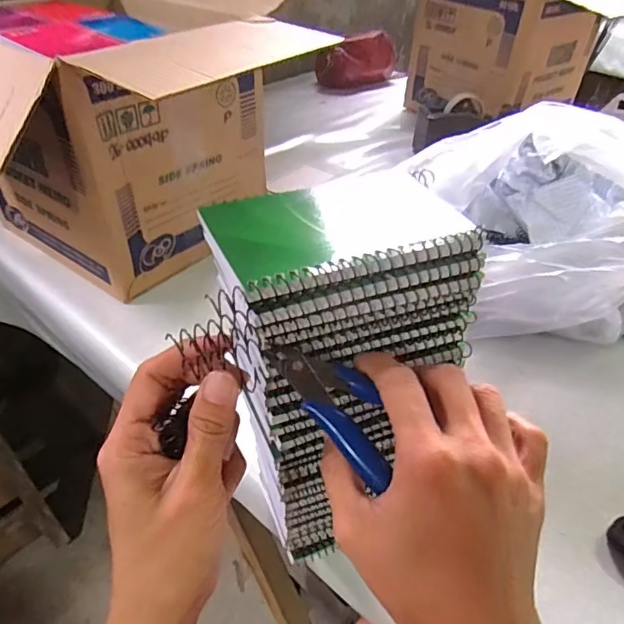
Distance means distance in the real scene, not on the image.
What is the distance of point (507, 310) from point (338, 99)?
93.4 centimetres

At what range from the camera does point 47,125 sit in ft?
1.76

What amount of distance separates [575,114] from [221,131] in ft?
1.36

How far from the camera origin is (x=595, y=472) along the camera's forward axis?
472 mm

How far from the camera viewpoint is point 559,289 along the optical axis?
49.2 cm

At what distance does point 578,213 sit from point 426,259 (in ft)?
1.47

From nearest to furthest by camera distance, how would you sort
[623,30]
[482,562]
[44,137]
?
[482,562]
[44,137]
[623,30]

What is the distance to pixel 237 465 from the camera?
245 millimetres

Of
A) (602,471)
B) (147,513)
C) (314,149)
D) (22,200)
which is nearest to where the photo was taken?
(147,513)

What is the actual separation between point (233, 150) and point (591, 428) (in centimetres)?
53.8

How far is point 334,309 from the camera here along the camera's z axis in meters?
0.24

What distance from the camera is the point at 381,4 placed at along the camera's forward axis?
5.470ft

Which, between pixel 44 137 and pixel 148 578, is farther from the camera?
pixel 44 137

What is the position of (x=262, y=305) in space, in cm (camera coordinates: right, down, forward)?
(-2.1, -0.3, 22.1)

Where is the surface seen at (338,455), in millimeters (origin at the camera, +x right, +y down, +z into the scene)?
(12, 65, 231)

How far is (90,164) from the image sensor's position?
53.4cm

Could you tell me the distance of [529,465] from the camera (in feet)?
0.74

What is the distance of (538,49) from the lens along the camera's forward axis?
98.4 cm

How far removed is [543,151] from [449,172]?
111mm

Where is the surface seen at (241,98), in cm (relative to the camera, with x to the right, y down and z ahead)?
(-9.0, -27.3, 64.8)

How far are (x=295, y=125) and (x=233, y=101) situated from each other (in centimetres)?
50.9

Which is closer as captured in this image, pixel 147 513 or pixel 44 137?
pixel 147 513

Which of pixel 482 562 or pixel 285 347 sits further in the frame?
pixel 285 347
